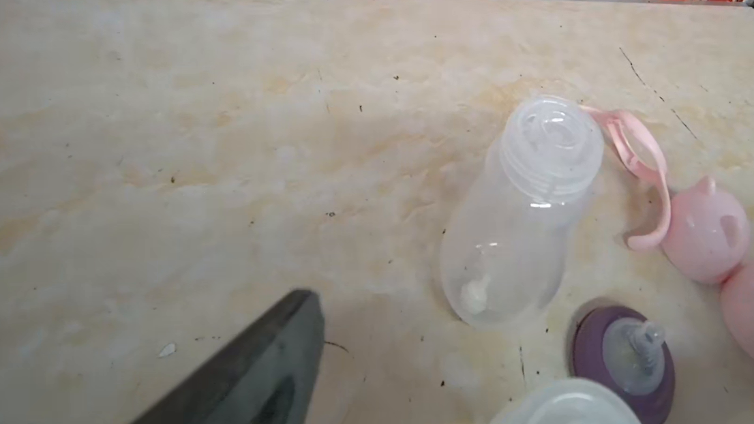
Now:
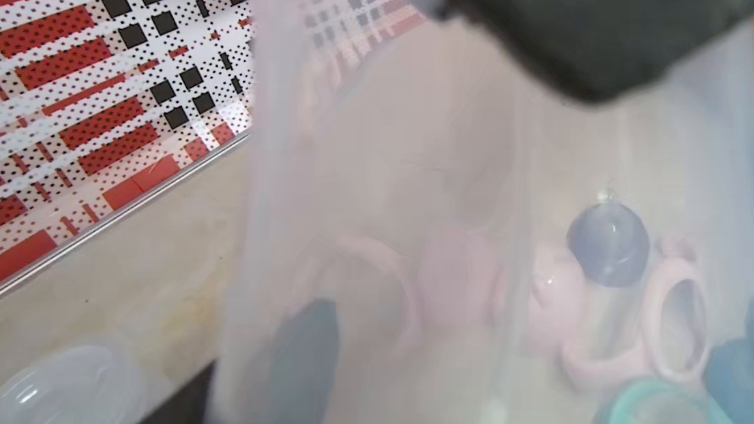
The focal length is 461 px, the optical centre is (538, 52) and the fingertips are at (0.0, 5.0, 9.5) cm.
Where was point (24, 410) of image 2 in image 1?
[549, 124]
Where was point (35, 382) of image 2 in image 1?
[554, 110]
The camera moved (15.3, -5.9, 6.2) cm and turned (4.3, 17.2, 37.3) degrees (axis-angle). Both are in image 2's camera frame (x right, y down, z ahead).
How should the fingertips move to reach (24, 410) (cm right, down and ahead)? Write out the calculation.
Match in image 1: (549, 124)
Lens distortion: small
Corrected for the turn = (549, 124) rotated by (-4.3, -17.2, -37.3) degrees = (472, 182)
Shift in x = 472 - 24 = 448 px
Pixels from centre = 472 - 538 = -66 px
Depth = (focal length · move right - pixels from centre · move ahead) / shift = (461 · 15.3 - (-66) · 6.2) / 448 = (7053.3 - (-409.2)) / 448 = 7462.5 / 448 = 16.7 cm
Right of the camera ≈ -18.7 cm
Down from the camera ≈ 12.2 cm
Offset = (right, down, depth) - fingertips = (-18.7, 12.2, 16.7) - (0.0, 5.0, 9.5) = (-18.7, 7.2, 7.2) cm
Between the fingers? no
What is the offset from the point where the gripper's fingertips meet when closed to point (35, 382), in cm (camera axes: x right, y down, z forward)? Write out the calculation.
Match in image 1: (554, 110)
Lens distortion: small
Corrected for the turn = (554, 110) rotated by (-4.3, -17.2, -37.3) degrees = (467, 167)
Shift in x = 467 - 35 = 432 px
Pixels from centre = 467 - 538 = -71 px
Depth = (focal length · move right - pixels from centre · move ahead) / shift = (461 · 15.3 - (-71) · 6.2) / 432 = (7053.3 - (-440.2)) / 432 = 7493.5 / 432 = 17.3 cm
Right of the camera ≈ -19.0 cm
Down from the camera ≈ 11.6 cm
Offset = (right, down, depth) - fingertips = (-19.0, 11.6, 17.3) - (0.0, 5.0, 9.5) = (-19.0, 6.6, 7.8) cm
Between the fingers? no
